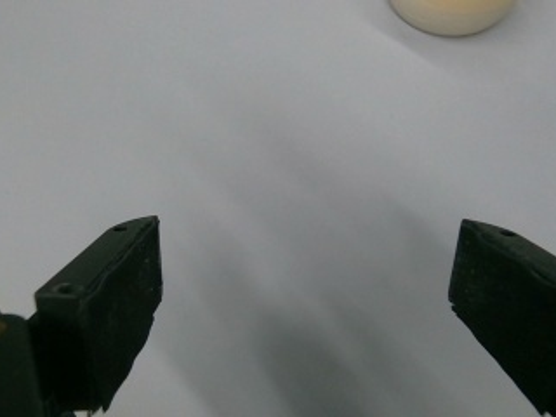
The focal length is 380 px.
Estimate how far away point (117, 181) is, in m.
0.159
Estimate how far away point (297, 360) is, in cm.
12.7
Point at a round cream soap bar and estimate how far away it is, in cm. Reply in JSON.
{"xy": [449, 18], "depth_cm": 17.9}
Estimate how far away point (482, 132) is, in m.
0.160
